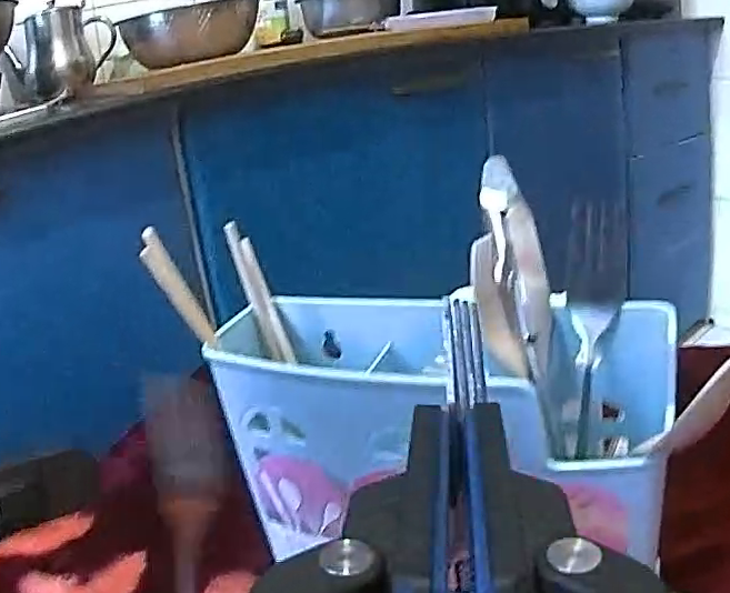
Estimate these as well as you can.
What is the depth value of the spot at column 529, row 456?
0.24 metres.
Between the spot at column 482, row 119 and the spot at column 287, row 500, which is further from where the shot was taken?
The spot at column 482, row 119.
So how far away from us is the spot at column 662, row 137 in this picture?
1.30 metres.
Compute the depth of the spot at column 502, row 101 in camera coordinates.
1.00 metres.
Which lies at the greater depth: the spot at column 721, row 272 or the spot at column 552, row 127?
The spot at column 721, row 272.
